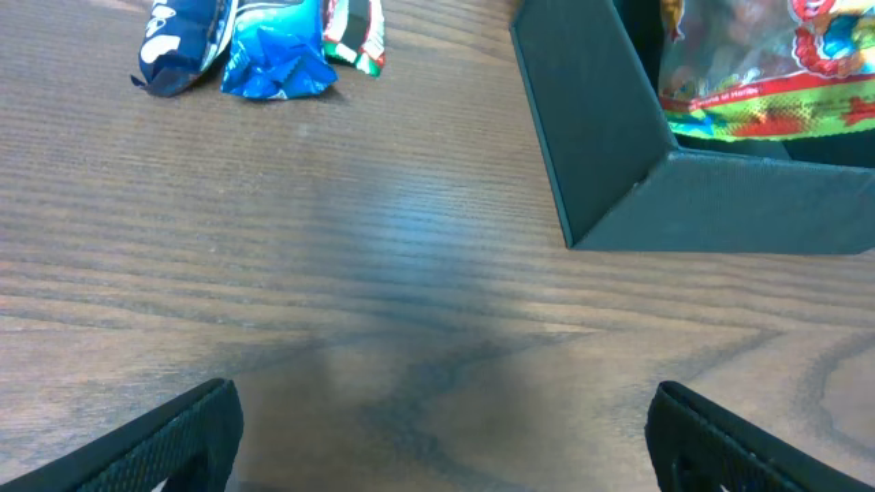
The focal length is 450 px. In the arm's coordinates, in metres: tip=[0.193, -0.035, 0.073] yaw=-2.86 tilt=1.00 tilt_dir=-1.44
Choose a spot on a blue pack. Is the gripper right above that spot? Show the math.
Blue pack: at (186, 38)
Going straight down, the gripper lands at: (385, 446)
Offset right in the picture ≈ -0.108 m
Offset up in the picture ≈ 0.167 m
Picture right, in the arm's axes = (cos(yaw), sin(yaw)) = (cos(-2.86), sin(-2.86)) = (-0.961, -0.278)
Picture up, in the arm's axes = (-sin(yaw), cos(yaw)) = (0.278, -0.961)
Move = offset right × picture right + offset up × picture up = -0.108 × (-0.961, -0.278) + 0.167 × (0.278, -0.961) = (0.150, -0.130) m
Target = tip + move = (0.193, -0.035) + (0.150, -0.130) = (0.343, -0.165) m
Distance to move = √(0.150² + (-0.130)²) = 0.198 m
Lined up (within 0.02 m)? 0.198 ≥ 0.02, so no
